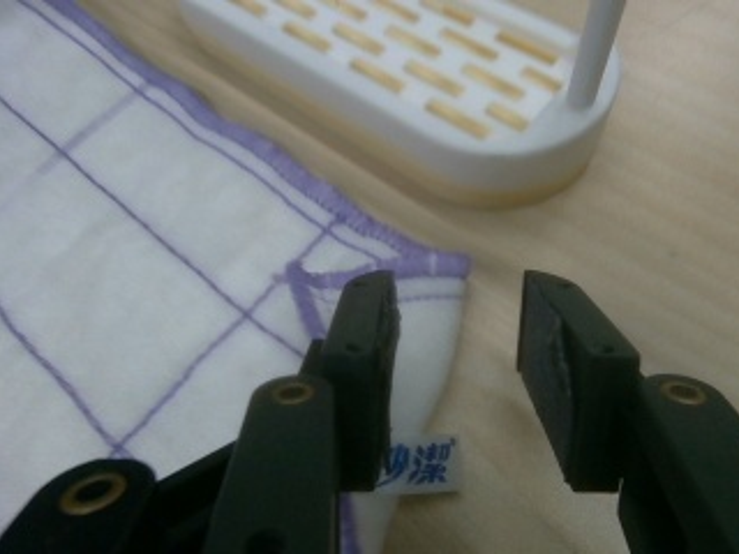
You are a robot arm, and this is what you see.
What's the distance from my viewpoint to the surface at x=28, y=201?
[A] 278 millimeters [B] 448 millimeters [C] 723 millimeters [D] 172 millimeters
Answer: D
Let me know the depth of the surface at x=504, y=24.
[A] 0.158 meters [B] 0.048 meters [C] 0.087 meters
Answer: A
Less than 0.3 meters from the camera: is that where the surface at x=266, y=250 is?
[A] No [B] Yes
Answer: B
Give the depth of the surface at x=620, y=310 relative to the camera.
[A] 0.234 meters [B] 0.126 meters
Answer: B
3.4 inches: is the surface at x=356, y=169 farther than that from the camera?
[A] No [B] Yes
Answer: B
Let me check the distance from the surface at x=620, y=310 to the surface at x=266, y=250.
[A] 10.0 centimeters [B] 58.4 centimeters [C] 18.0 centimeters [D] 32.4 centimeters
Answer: A
